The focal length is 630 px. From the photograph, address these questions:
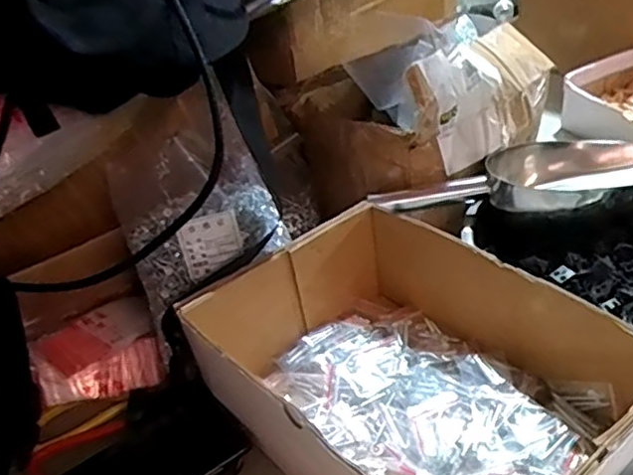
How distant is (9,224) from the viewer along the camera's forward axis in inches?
19.03

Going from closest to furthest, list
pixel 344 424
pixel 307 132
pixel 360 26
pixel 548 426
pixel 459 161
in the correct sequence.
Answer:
pixel 548 426
pixel 344 424
pixel 459 161
pixel 307 132
pixel 360 26

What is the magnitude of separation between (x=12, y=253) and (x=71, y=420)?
0.138 m

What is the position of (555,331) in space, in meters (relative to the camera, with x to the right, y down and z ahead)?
(0.168, 0.066, 0.424)

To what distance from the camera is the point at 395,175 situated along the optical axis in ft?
1.887

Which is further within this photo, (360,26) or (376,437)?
(360,26)

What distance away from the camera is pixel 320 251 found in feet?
1.713

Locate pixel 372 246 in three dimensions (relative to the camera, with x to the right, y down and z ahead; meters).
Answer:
(0.050, 0.009, 0.551)

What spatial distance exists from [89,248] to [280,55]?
263 millimetres

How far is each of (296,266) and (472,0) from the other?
0.682 meters

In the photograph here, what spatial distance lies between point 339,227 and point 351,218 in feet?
0.045

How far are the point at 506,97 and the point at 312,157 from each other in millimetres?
193

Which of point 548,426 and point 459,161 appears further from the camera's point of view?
point 459,161

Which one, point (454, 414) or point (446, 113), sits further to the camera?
point (446, 113)

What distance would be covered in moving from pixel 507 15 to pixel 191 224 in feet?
2.316

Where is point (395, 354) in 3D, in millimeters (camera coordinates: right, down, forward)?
(65, 95, 501)

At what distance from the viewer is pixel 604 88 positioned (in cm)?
82.1

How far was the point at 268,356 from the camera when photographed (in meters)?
0.511

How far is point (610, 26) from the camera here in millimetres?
844

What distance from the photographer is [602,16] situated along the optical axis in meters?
0.842

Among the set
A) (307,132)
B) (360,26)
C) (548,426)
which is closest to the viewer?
(548,426)

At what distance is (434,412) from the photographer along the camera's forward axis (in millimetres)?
428

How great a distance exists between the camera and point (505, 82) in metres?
0.578
